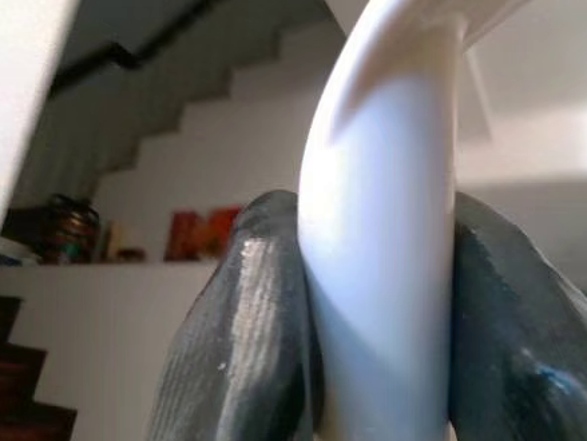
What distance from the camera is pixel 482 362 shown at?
63 millimetres

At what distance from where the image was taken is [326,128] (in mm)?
68

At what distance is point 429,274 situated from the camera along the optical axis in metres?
0.07

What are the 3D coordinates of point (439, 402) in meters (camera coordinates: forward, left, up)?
(0.072, -0.019, -0.024)

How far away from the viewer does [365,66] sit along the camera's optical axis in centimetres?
6.3

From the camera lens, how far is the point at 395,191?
0.07 meters

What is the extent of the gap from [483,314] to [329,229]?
0.069 feet

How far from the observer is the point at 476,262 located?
66 mm

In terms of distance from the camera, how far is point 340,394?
0.07 metres

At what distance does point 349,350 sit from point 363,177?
22 millimetres

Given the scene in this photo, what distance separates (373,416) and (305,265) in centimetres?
2.2

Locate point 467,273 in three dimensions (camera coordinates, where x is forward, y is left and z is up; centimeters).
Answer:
(6.8, -2.2, -0.7)

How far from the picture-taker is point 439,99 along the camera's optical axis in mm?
67

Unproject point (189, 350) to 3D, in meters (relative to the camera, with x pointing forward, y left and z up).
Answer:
(0.059, 0.011, -0.014)

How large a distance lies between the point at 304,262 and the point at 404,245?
0.01 meters

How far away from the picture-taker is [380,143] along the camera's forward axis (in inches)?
2.59
